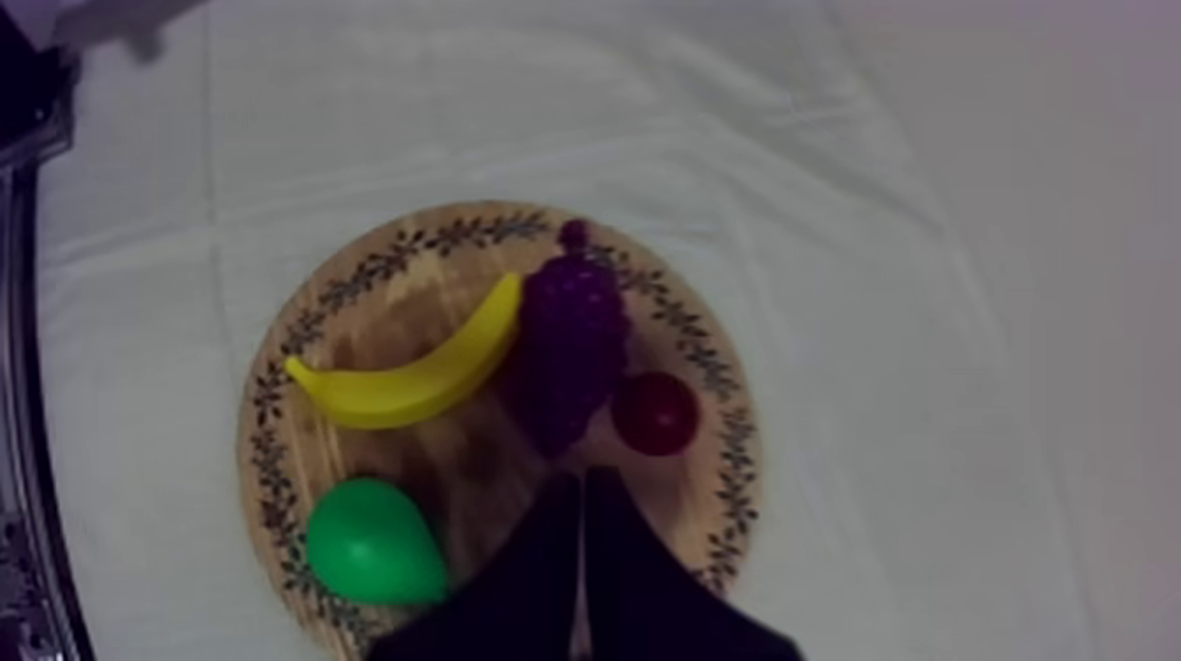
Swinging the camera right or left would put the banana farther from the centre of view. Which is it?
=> right
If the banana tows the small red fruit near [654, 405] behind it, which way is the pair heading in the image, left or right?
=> left
